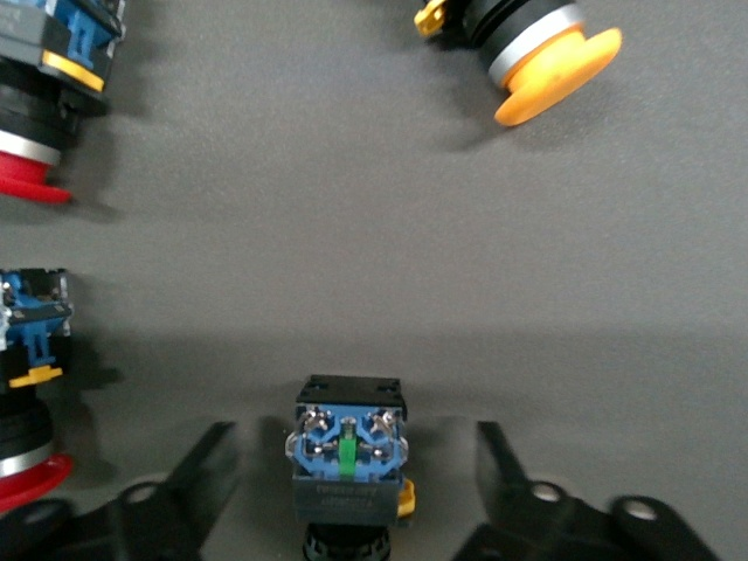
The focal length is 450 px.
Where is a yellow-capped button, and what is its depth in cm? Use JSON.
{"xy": [567, 61], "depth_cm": 12.3}
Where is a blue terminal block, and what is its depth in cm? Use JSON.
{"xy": [35, 306], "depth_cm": 14.6}
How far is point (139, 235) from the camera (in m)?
0.16
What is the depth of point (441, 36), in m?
0.15
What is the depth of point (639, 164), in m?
0.15
